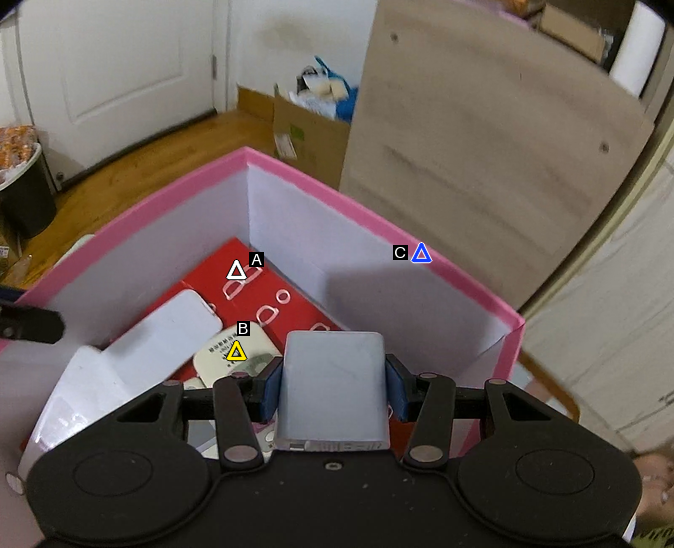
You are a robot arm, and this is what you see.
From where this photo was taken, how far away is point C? Approx. 161 millimetres
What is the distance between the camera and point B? Approx. 191 millimetres
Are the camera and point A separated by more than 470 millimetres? No
